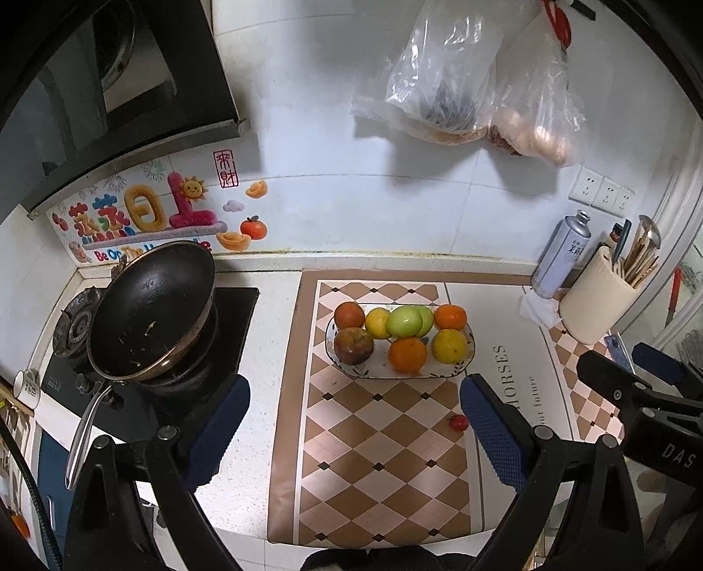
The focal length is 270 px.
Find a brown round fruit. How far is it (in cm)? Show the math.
Position in the image: (352, 341)
Edge pixels: (333, 346), (373, 346)
Size in the image = 373 - 333 = 40 px
Real size ≈ 6.5 cm
Distance from the camera = focal length × real size / size in the image = 270 × 6.5 / 40 = 43.9 cm
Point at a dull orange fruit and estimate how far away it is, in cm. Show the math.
Position in the image: (406, 353)
Edge pixels: (387, 355), (426, 355)
Size in the image = 426 - 387 = 39 px
Real size ≈ 6.5 cm
Distance from the camera = focal length × real size / size in the image = 270 × 6.5 / 39 = 45.0 cm
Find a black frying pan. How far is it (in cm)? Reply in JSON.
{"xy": [152, 312], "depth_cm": 45.2}
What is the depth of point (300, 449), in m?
0.368
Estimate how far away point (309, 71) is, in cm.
30.2
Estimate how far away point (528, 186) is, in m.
0.440
